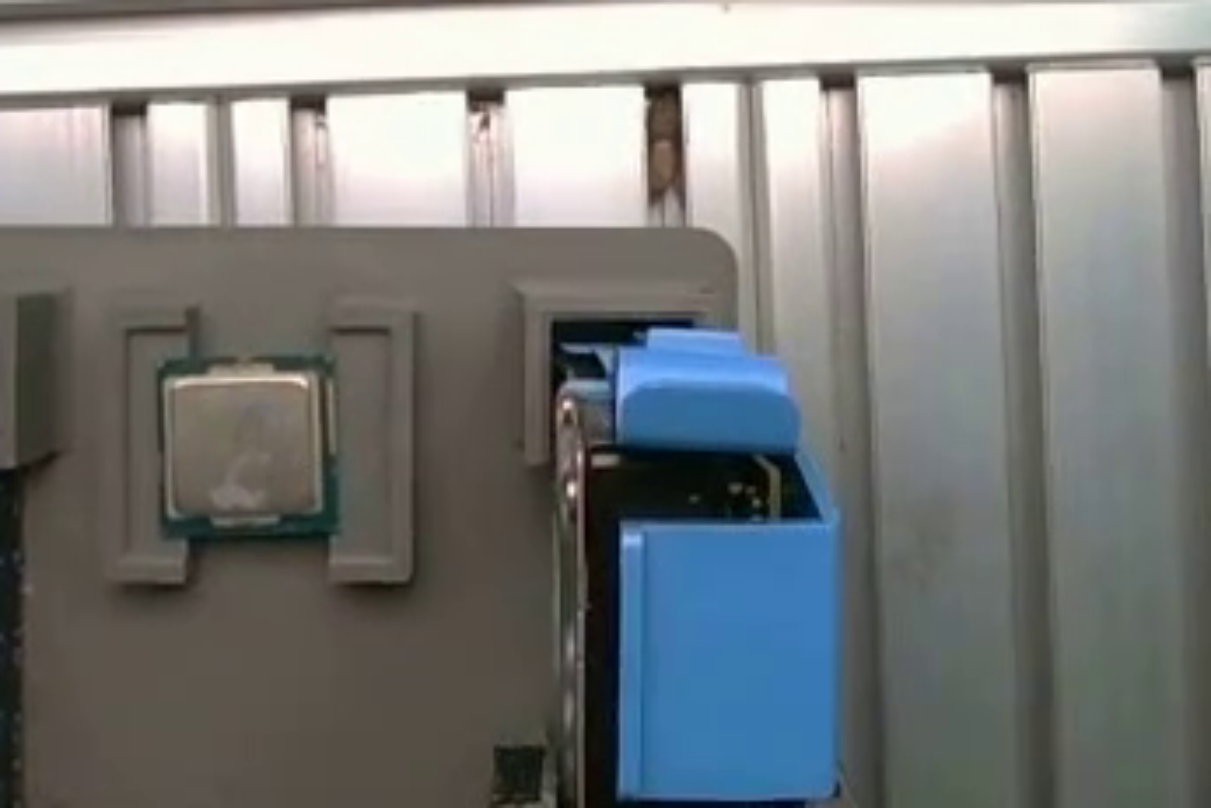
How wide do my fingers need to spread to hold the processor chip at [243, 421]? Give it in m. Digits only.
0.035
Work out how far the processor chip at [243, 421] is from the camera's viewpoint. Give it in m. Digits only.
0.288
